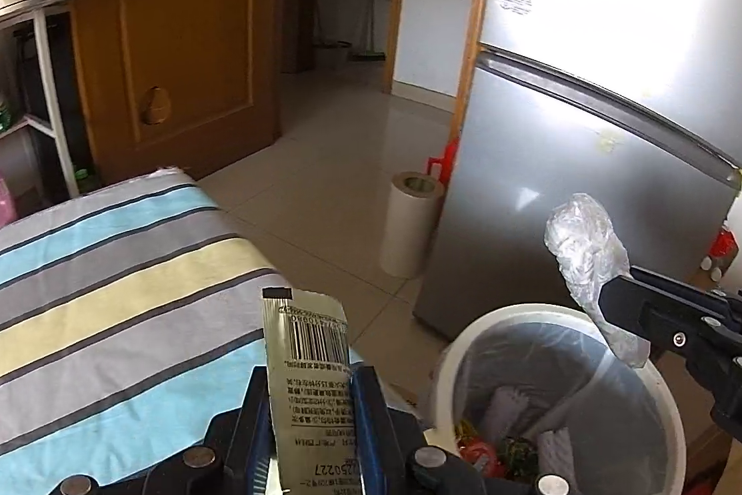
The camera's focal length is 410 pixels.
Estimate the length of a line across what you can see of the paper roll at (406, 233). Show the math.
Real span ≈ 27.8 cm
Opposite edges: (397, 278), (420, 172)
Span in pixels = √((420 − 397)² + (278 − 172)²) = 108 px
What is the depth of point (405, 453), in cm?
8.1
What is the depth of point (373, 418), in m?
0.093
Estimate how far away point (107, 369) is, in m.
0.221
